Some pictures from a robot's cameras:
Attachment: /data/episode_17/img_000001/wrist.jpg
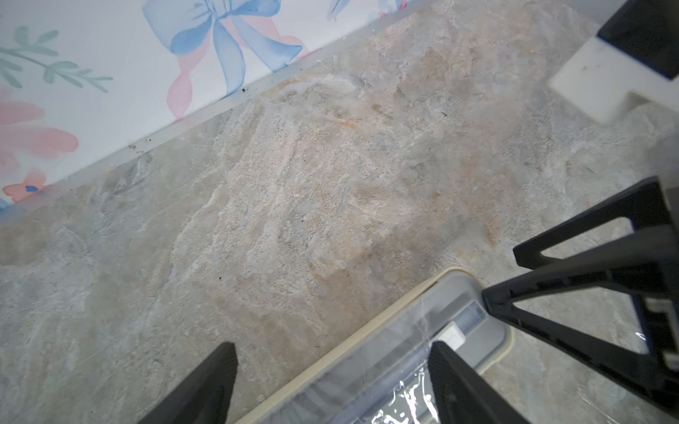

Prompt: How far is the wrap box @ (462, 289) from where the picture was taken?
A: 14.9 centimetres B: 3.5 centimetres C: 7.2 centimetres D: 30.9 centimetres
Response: A

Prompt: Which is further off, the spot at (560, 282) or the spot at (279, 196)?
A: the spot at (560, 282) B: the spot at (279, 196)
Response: B

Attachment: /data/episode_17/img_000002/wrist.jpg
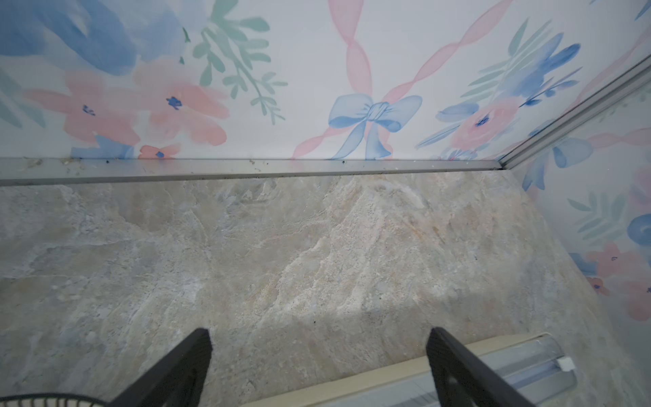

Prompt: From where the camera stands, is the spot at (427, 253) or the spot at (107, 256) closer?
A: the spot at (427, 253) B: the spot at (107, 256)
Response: B

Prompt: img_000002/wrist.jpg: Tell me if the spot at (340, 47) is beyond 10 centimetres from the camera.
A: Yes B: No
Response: A

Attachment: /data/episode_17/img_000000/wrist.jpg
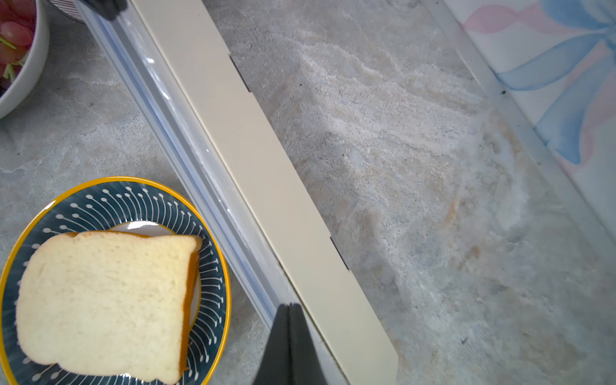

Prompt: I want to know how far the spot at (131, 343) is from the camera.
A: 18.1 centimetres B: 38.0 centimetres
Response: A

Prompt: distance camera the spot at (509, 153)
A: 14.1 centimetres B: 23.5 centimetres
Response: B

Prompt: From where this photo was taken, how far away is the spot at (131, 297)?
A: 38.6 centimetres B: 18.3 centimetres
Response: B

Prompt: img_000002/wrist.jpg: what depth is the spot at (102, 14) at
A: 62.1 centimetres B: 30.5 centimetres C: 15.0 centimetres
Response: C

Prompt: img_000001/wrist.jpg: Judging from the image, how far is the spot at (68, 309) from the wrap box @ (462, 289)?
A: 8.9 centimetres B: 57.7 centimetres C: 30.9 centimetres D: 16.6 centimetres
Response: C

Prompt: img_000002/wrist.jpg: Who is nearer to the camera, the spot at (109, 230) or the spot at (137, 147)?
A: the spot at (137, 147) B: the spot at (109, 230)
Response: B

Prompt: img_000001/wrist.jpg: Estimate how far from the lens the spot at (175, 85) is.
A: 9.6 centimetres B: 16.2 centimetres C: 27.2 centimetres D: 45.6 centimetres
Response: C

